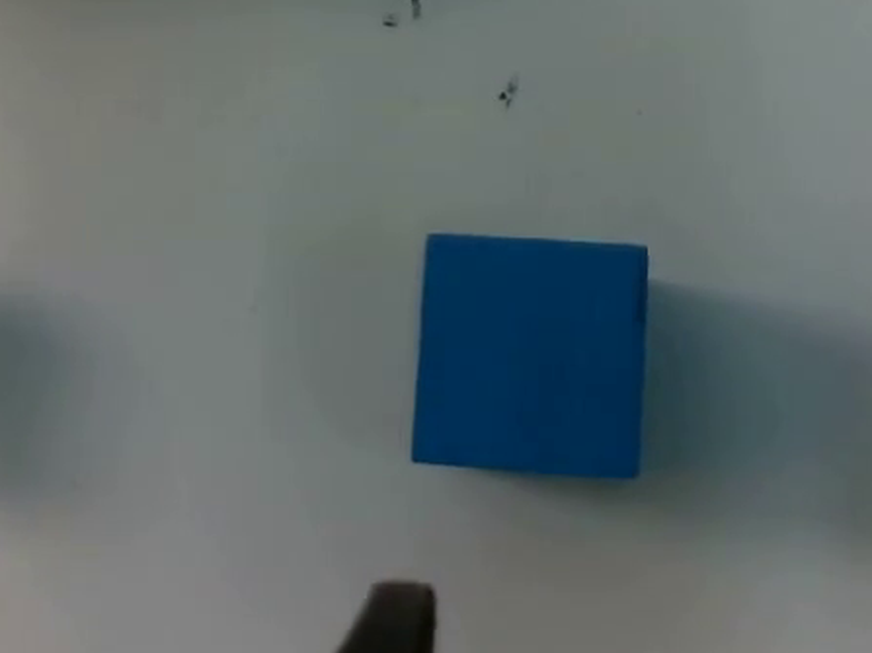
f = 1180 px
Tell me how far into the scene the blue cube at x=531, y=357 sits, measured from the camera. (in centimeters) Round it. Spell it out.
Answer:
twenty-six centimetres
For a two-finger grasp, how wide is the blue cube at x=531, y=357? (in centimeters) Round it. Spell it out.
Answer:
five centimetres
